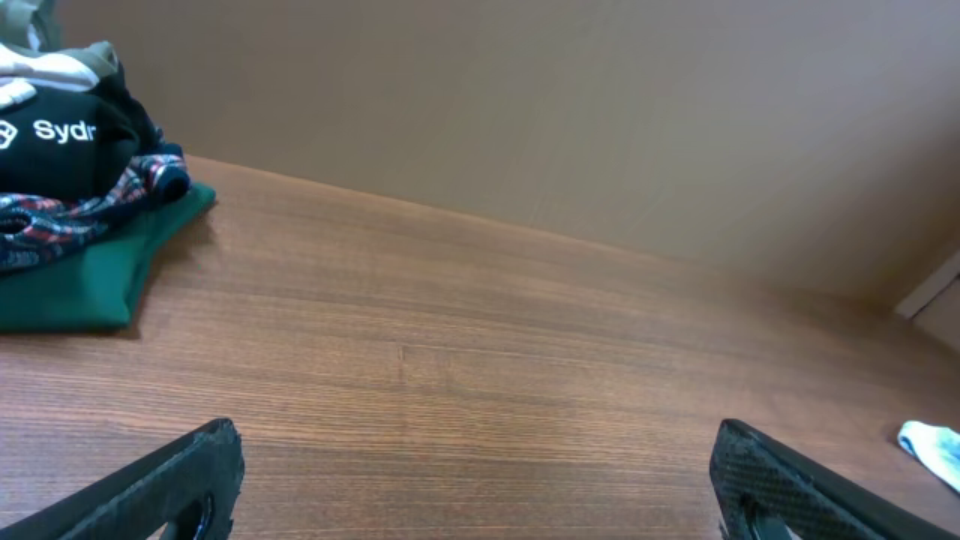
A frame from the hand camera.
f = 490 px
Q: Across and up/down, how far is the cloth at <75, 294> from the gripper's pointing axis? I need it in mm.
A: 242 millimetres left and 67 millimetres down
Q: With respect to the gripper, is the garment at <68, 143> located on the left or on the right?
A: left
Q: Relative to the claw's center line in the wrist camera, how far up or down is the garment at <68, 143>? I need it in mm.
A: 14 millimetres up
